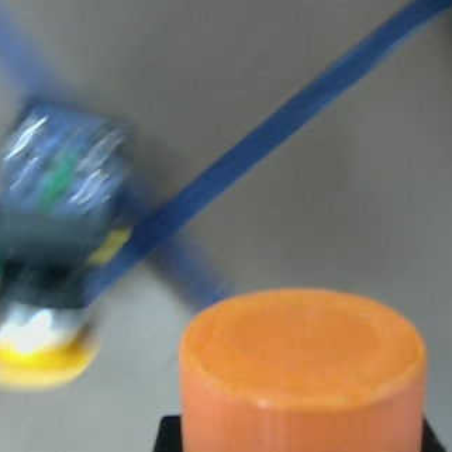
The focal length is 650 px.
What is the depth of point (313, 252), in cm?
22.5
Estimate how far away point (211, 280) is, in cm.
22.3
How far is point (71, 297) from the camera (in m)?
0.205
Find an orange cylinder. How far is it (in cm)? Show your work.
Pixel: (306, 379)
Edges: (182, 420), (421, 420)
Size in pixels = 421 - 182 = 239 px
Physical size ≈ 4.1 cm
Distance = focal length × physical size / size in pixels = 650 × 4.1 / 239 = 11.2 cm
